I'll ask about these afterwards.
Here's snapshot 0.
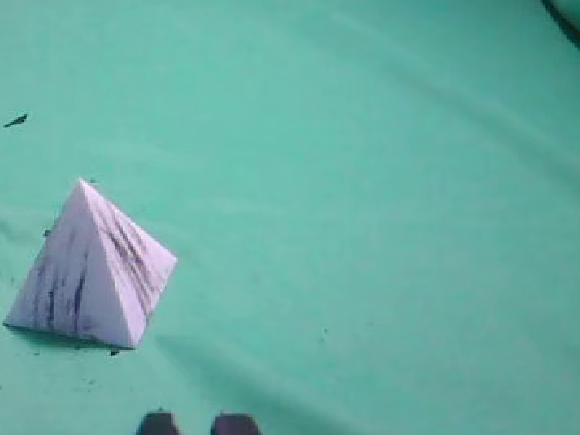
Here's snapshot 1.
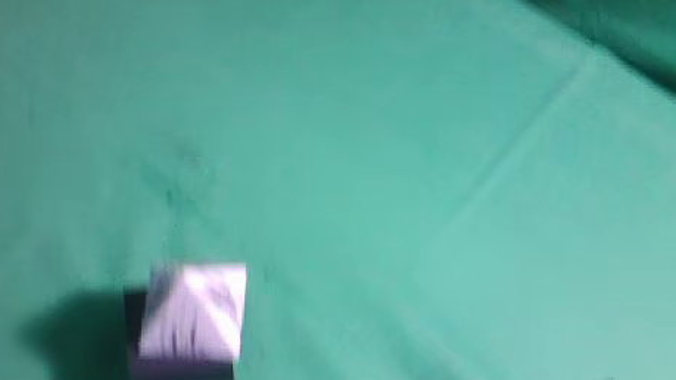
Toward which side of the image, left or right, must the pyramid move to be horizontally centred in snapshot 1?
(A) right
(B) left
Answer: (A)
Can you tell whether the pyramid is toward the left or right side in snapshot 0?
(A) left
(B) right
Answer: (A)
